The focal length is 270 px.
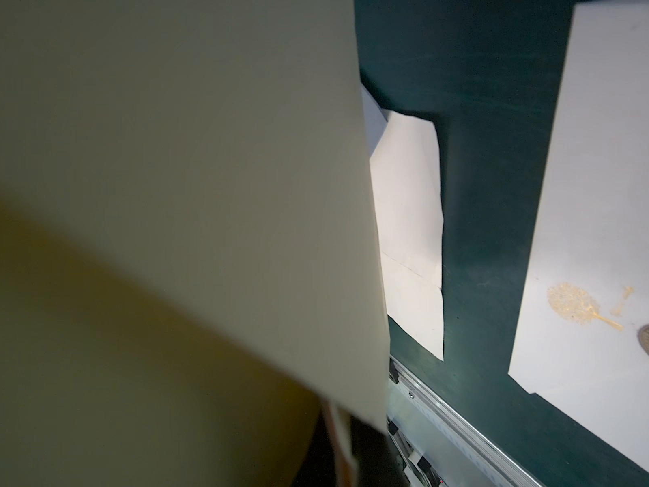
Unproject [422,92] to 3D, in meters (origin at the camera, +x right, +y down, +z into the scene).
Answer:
(0.049, -0.070, 0.128)

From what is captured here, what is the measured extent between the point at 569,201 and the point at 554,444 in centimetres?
21.7

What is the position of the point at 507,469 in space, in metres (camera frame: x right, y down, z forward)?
(0.219, 0.250, 0.324)

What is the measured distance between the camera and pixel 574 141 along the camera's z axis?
0.294 ft

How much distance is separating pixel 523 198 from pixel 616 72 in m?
0.054

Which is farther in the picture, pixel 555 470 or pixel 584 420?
pixel 555 470

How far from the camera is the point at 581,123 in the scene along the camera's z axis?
0.280 feet

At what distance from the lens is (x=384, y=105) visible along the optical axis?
153 mm

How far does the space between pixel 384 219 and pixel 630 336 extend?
0.151m

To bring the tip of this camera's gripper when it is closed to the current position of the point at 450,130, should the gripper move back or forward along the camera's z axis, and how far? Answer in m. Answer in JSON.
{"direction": "forward", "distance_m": 0.030}

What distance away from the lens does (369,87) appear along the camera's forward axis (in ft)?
0.506

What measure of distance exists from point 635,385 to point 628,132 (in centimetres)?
12.1

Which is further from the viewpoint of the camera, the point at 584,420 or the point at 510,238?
the point at 584,420

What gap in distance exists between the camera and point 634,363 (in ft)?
0.392

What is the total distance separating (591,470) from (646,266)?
0.638 ft

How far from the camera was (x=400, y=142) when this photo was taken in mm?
159

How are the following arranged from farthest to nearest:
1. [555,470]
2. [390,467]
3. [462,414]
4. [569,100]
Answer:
[462,414]
[555,470]
[569,100]
[390,467]

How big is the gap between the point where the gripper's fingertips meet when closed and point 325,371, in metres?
0.024

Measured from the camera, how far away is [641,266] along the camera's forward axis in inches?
3.74

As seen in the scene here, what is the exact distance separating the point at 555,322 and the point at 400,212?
108 millimetres

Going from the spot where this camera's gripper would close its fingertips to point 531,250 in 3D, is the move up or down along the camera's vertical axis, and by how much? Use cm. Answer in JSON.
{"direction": "up", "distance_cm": 4.2}

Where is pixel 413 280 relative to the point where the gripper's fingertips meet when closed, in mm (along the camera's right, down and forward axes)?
(74, -15, 146)

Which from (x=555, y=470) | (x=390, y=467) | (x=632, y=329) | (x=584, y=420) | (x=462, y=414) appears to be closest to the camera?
(x=390, y=467)

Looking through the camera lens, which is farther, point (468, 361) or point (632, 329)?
point (468, 361)

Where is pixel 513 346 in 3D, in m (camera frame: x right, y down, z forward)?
(0.131, 0.066, 0.184)

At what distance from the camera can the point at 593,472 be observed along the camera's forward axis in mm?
194

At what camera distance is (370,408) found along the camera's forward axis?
7.4 centimetres
